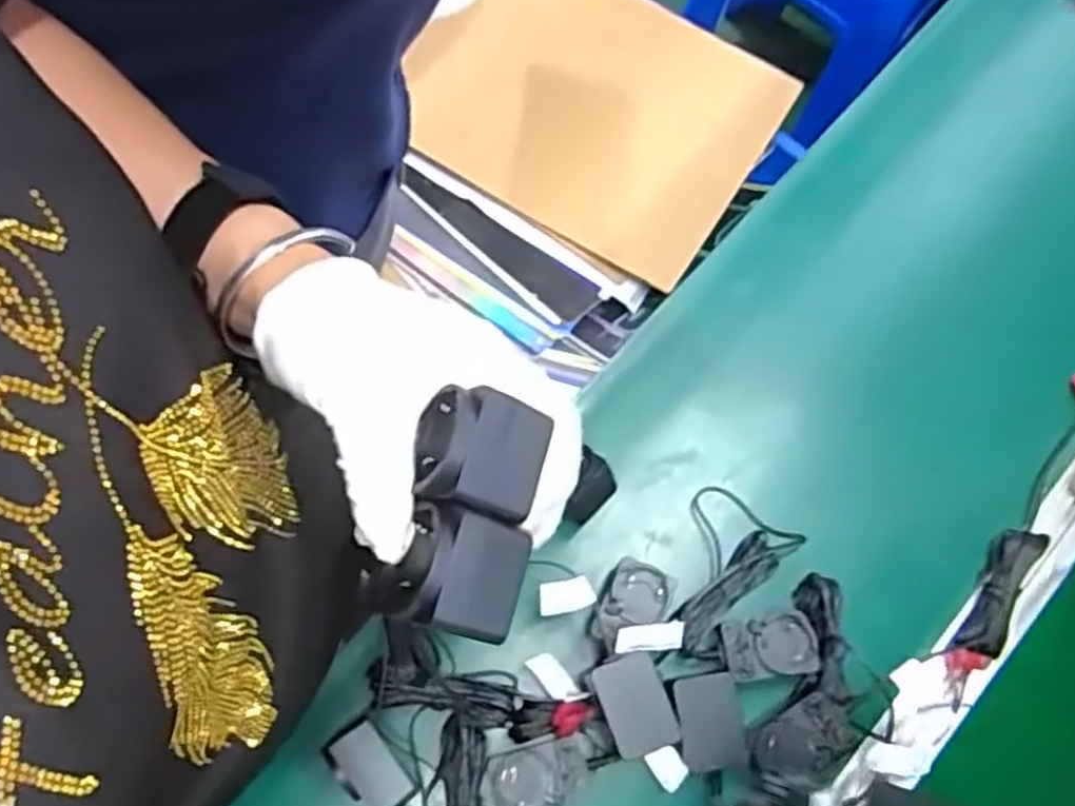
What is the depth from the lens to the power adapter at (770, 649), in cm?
53.8
